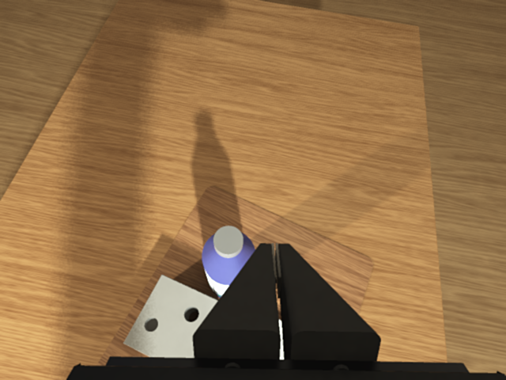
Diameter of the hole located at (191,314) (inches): 0.7
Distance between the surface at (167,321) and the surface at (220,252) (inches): 6.1
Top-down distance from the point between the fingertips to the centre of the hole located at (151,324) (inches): 4.9
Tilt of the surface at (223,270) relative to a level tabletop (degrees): 63
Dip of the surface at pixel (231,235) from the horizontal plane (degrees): 0
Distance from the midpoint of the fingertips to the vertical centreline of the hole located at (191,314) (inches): 3.0
